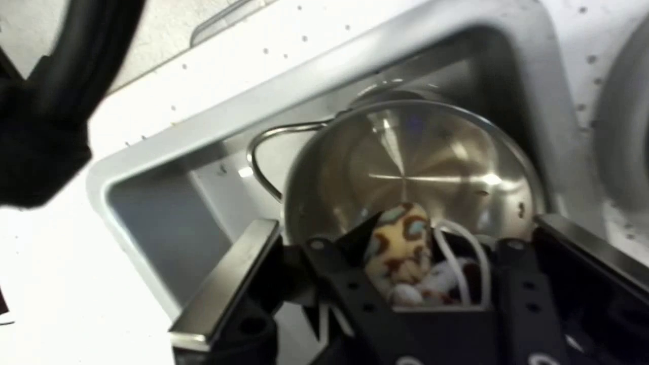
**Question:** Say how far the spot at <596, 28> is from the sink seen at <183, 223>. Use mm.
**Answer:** 269 millimeters.

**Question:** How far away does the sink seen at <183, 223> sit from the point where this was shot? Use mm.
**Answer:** 284 millimeters.

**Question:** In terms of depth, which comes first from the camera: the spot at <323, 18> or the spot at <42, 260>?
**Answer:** The spot at <323, 18>.

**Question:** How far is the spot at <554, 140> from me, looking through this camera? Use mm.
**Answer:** 153 millimeters.

